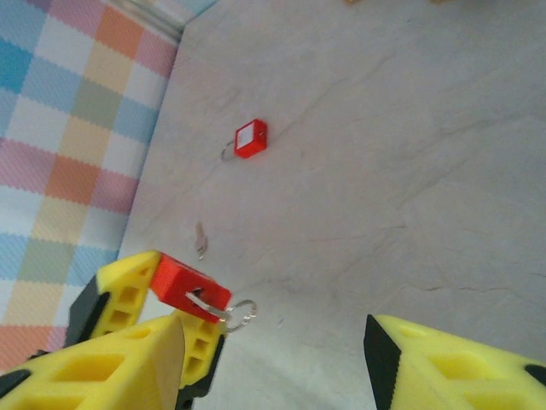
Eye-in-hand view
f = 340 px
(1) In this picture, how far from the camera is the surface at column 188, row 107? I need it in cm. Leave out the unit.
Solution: 65.6
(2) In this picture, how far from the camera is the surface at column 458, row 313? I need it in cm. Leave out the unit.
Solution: 23.0
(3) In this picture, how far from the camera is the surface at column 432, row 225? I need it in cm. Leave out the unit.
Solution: 25.7
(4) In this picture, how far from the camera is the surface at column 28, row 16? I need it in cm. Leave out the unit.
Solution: 63.9
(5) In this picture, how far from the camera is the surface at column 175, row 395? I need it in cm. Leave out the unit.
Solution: 8.8
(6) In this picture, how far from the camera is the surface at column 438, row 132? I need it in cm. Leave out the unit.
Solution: 27.3
